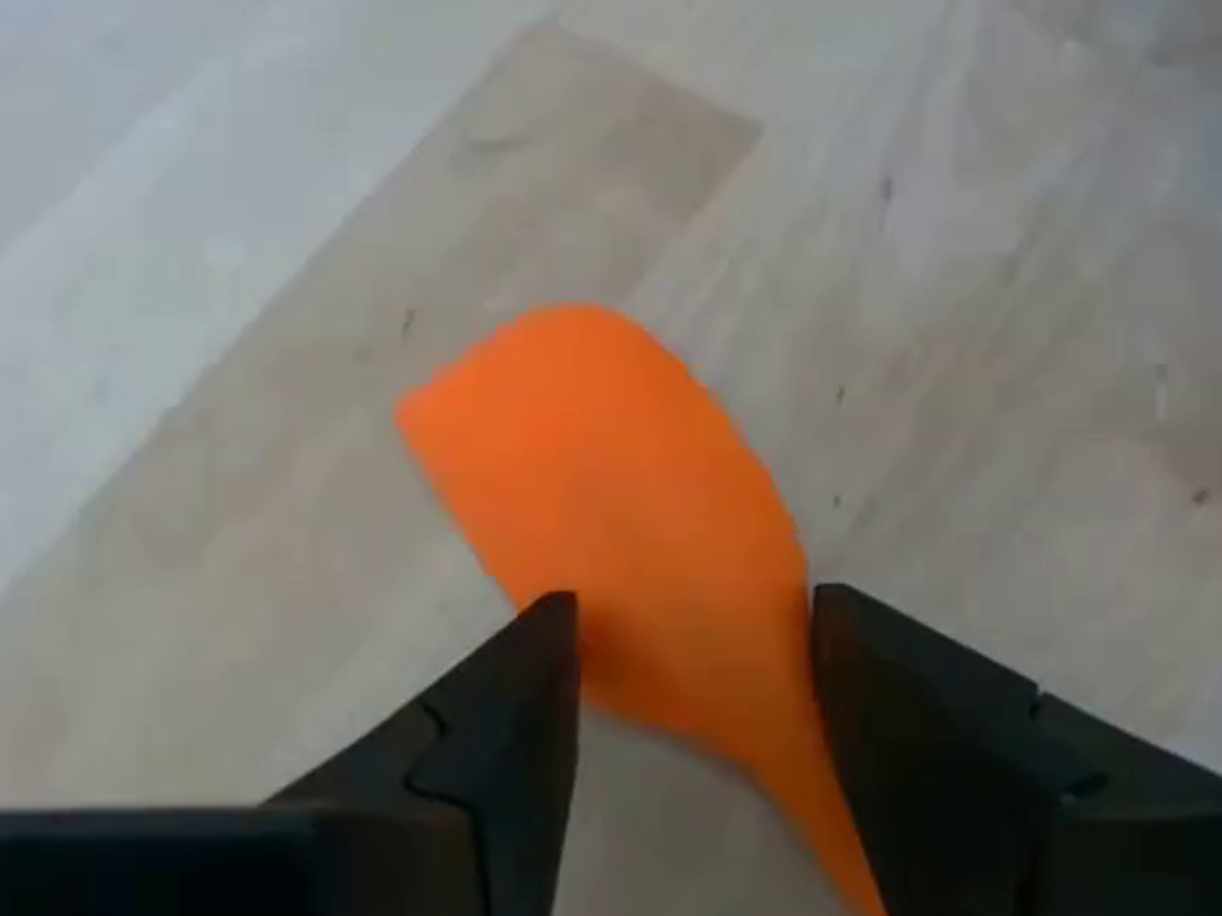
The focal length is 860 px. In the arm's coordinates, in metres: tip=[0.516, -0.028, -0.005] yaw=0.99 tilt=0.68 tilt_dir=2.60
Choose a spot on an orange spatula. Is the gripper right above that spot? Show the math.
Orange spatula: pixel (642, 555)
Where the gripper would land: (687, 617)
Offset right in the image ~ -0.005 m
Offset up in the image ~ 0.008 m
Image right, in the arm's axes = (cos(yaw), sin(yaw)) = (cos(0.99), sin(0.99)) = (0.549, 0.836)
Image up, in the arm's axes = (-sin(yaw), cos(yaw)) = (-0.836, 0.549)
Move = offset right * image right + offset up * image up = -0.005 * (0.549, 0.836) + 0.008 * (-0.836, 0.549) = (-0.009, 0.000) m
Goal = tip + move = (0.516, -0.028) + (-0.009, 0.000) = (0.507, -0.028) m
Distance to move = sqrt((-0.009)**2 + 0.000**2) = 0.009 m
Lined up (within 0.02 m)? 0.009 < 0.02, so yes
